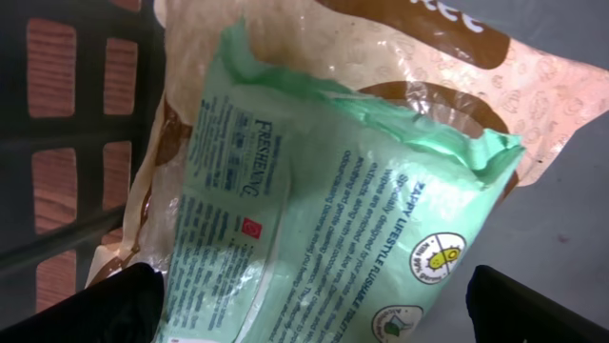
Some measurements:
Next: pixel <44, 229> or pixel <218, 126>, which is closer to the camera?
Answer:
pixel <218, 126>
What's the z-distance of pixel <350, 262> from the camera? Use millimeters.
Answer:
71
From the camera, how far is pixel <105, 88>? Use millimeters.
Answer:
104
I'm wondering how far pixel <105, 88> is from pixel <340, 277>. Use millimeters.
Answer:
98
